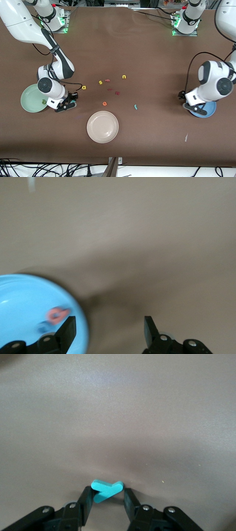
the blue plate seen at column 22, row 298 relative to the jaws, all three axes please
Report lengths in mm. left: 143 millimetres, up: 7 millimetres and forward: 61 millimetres
